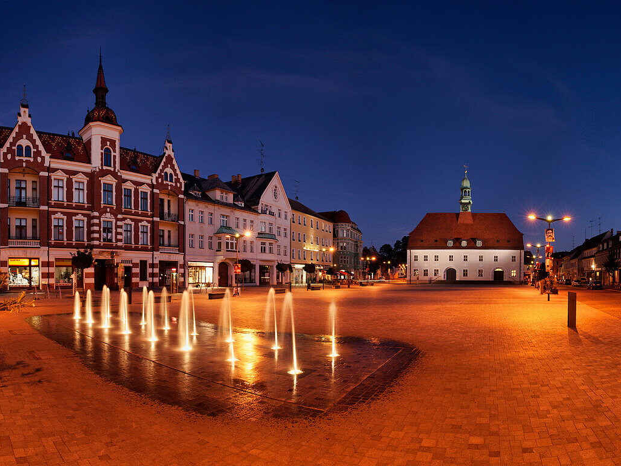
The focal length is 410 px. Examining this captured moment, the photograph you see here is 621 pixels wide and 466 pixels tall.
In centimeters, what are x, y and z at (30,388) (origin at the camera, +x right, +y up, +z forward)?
(-507, -282, 744)

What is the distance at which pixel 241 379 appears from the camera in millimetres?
8109

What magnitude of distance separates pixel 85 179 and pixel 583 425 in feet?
141

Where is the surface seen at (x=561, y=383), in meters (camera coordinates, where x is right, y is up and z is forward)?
(4.74, -2.85, 7.71)

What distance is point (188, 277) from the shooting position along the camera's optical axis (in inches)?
1893

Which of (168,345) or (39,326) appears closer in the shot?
(168,345)

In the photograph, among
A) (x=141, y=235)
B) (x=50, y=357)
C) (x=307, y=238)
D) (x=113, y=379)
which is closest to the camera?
(x=113, y=379)

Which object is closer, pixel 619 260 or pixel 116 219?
pixel 116 219

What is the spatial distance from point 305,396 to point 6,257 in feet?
127

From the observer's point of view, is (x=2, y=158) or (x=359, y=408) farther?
(x=2, y=158)

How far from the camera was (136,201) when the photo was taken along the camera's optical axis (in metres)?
43.3

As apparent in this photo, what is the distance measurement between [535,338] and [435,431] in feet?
28.8

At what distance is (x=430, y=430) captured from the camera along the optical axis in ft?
18.5

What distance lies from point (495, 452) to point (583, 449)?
3.63 feet

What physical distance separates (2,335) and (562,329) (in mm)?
18820

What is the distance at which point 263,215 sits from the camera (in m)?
58.0

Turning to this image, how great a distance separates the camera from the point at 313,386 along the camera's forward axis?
25.1 feet

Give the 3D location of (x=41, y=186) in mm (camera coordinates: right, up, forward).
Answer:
(-24249, 4177, 37052)

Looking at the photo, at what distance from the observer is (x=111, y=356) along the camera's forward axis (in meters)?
10.2

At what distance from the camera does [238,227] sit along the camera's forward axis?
5415 centimetres

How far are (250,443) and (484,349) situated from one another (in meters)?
7.90

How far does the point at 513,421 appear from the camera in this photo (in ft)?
19.5

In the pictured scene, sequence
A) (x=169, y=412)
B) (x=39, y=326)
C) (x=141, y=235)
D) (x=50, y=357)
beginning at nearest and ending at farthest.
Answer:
1. (x=169, y=412)
2. (x=50, y=357)
3. (x=39, y=326)
4. (x=141, y=235)
